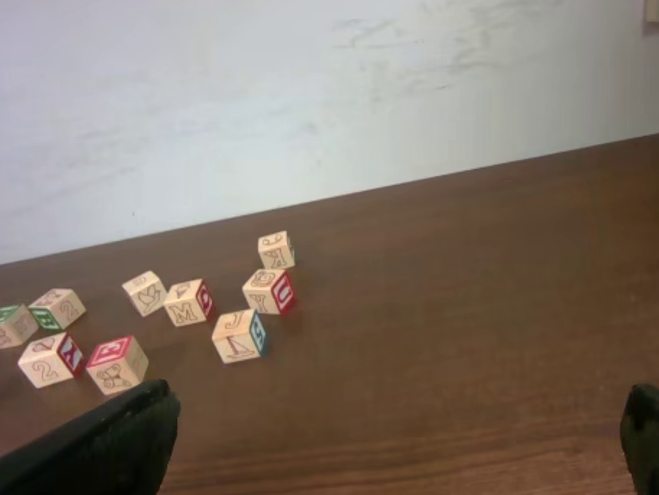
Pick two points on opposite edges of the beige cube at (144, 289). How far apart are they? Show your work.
Physical size ≈ 3.9 cm
Opposite edges: (137, 277), (158, 310)
Apparent size = √((158 − 137)² + (310 − 277)²) = 39 px
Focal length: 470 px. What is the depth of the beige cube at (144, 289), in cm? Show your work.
Distance from the camera = focal length × physical size ÷ apparent size = 470 × 3.9 ÷ 39 = 47.0 cm
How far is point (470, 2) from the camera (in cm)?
52.6
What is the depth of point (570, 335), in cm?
33.6
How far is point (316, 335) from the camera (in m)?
0.389
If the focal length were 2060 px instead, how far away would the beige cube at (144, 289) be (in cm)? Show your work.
Distance from the camera = focal length × physical size ÷ apparent size = 2060 × 3.9 ÷ 39 = 206.0 cm
